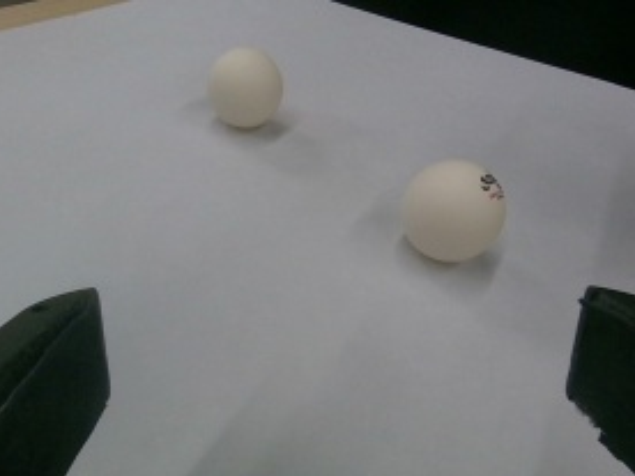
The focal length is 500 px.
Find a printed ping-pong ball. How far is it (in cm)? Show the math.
Pixel: (452, 205)
Opposite edges: (403, 210), (505, 210)
Span in the image = 505 − 403 = 102 px
Physical span ≈ 3.6 cm
Distance from the camera = focal length × physical span ÷ span in the image = 500 × 3.6 ÷ 102 = 17.6 cm
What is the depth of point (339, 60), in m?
0.354
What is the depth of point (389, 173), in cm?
25.1
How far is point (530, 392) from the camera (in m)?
0.163
